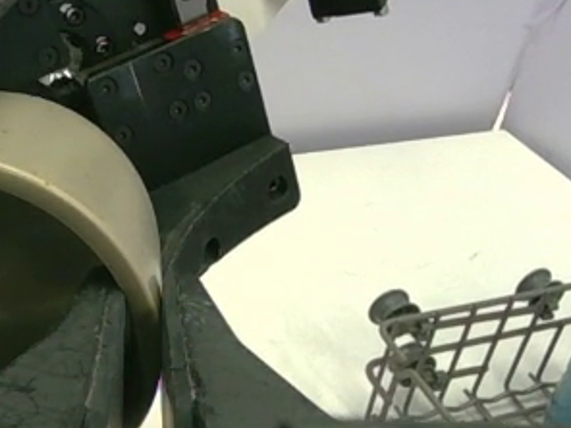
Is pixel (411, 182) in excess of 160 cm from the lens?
Nope

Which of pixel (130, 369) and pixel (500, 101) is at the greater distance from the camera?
Pixel (500, 101)

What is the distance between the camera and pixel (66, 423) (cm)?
About 8.0 cm

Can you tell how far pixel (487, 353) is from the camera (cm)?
About 61.7 cm

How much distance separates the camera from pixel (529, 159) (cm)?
About 95.0 cm

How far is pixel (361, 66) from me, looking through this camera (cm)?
About 87.7 cm

